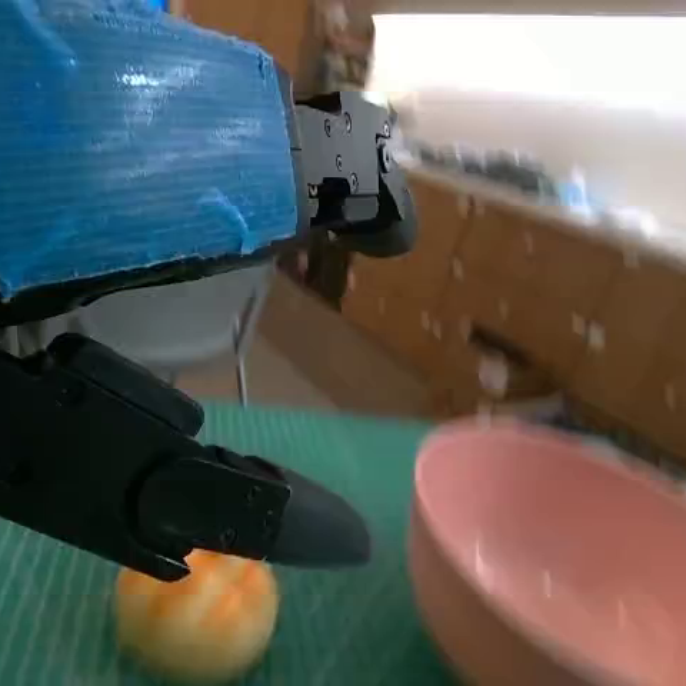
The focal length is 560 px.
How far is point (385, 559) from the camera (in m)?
0.355
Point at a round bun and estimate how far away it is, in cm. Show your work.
Location: (196, 619)
Opposite edges: (116, 618), (276, 618)
Apparent size = 276 - 116 = 160 px
True size ≈ 7.3 cm
Distance from the camera = focal length × true size / apparent size = 560 × 7.3 / 160 = 25.6 cm
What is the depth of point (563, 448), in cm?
37.7
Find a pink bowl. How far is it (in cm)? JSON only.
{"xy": [579, 549], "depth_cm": 36.1}
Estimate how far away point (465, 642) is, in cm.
23.8
